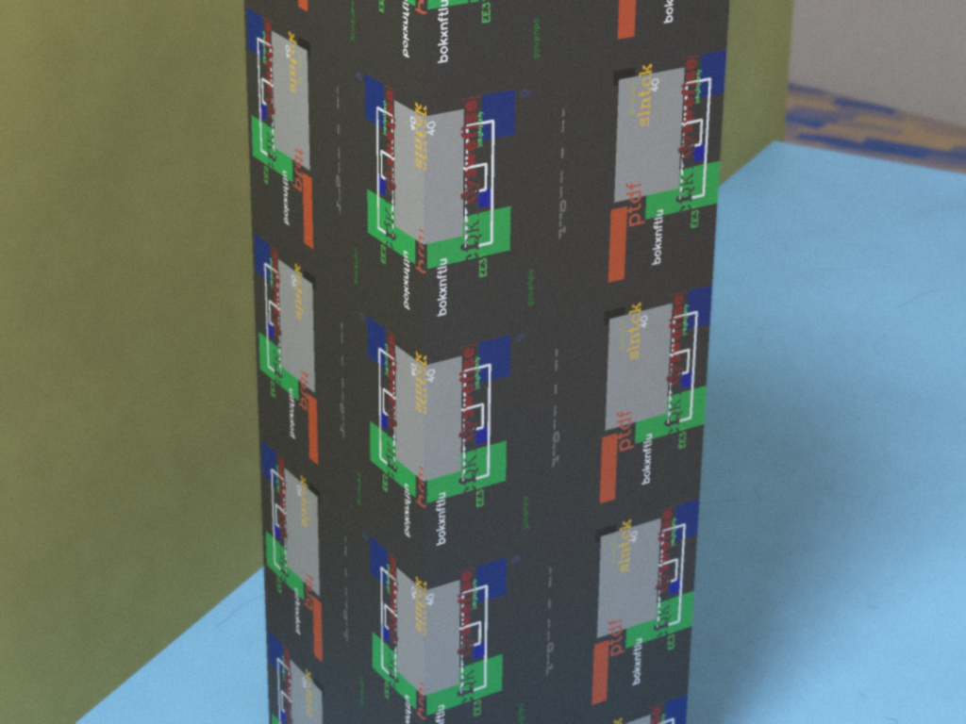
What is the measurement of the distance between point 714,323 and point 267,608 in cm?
28.4

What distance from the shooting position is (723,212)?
33.88 inches

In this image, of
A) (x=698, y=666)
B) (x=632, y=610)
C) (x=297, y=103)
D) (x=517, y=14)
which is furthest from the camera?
(x=698, y=666)

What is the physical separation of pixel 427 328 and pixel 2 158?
110mm

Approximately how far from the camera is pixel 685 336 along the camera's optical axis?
0.463 metres

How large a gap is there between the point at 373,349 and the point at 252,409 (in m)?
0.152

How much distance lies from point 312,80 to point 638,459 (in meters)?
0.104

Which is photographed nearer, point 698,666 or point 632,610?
point 632,610

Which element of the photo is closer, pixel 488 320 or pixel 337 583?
pixel 488 320

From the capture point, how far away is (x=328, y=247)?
1.490 feet

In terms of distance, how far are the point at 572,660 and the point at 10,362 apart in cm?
13.9

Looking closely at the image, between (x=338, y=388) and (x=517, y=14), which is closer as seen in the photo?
(x=517, y=14)

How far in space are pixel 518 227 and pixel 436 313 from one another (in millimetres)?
23

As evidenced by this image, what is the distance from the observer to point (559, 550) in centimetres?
46.7

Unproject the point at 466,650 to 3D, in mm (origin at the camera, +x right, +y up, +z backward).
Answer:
(-3, -60, -464)

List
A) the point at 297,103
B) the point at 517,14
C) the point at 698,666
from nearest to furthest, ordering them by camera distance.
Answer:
1. the point at 517,14
2. the point at 297,103
3. the point at 698,666

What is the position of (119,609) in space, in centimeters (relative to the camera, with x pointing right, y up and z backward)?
(-9.0, -6.1, -55.5)

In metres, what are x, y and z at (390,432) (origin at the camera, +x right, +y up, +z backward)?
(-0.019, -0.014, -0.448)

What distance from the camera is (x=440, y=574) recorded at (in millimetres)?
452

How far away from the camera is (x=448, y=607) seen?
45.6 centimetres

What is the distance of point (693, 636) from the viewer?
586mm

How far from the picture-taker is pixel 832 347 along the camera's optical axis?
75.0 cm

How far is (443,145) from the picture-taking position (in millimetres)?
413
